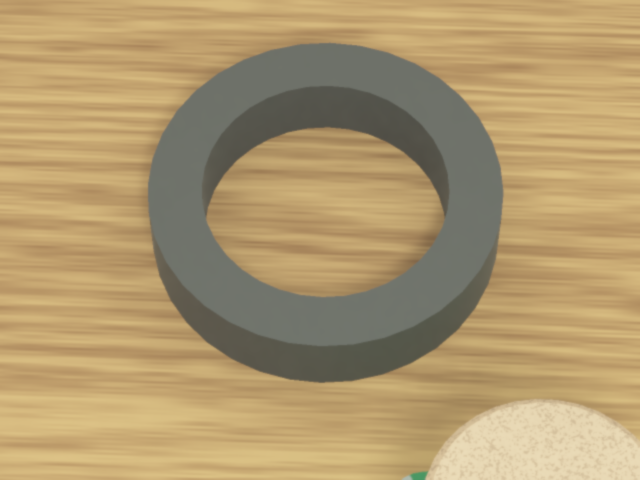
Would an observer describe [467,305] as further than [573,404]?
Yes

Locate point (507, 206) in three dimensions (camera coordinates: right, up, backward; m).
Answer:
(0.060, 0.011, -0.729)

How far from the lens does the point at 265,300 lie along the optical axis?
68.5 cm

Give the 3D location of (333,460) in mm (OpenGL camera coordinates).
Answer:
(4, -66, -685)

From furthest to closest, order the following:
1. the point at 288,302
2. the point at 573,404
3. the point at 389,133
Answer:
the point at 389,133, the point at 288,302, the point at 573,404

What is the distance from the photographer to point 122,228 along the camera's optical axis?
2.380ft

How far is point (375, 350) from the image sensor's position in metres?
0.684

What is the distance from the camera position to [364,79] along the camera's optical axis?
28.55 inches

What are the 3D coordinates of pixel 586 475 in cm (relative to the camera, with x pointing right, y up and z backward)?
(6.7, -5.9, -57.5)

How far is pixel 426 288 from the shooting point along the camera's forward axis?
0.687 meters

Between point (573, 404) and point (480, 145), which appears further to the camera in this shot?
point (480, 145)

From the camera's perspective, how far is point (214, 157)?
718 mm

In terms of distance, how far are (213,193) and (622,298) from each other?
5.25 inches

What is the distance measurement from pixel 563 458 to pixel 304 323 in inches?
4.96

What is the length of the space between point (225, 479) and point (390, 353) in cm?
6.2

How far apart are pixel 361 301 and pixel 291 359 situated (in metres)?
0.027

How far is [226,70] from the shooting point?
72.7 cm

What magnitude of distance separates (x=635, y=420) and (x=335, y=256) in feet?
0.350

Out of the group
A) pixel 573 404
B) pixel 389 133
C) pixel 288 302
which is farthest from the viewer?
pixel 389 133

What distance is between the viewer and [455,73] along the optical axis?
2.478ft

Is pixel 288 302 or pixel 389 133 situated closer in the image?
pixel 288 302

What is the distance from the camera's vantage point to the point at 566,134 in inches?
29.26

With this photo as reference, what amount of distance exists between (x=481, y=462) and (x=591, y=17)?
0.235 metres
